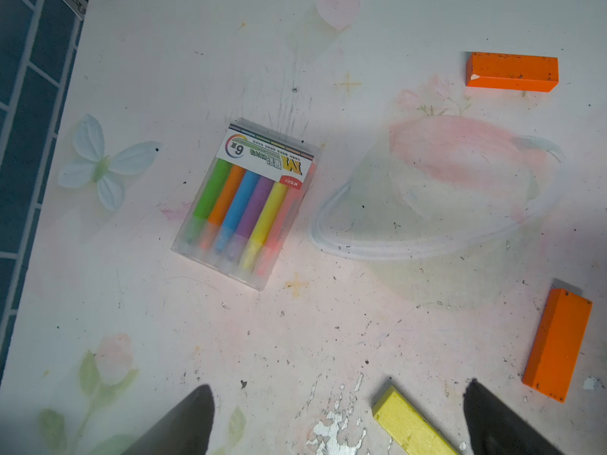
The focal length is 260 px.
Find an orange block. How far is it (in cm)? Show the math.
Location: (557, 345)
Opposite edges: (542, 393), (573, 294)
Size in the image = √((573 - 542)² + (393 - 294)²) = 104 px
True size ≈ 8.7 cm
Depth = focal length · true size / size in the image = 260 · 8.7 / 104 = 21.8 cm
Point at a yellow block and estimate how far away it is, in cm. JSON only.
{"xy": [400, 419], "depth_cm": 22.3}
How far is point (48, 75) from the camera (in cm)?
31.2
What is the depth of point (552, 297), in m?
0.24
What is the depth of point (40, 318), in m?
0.27
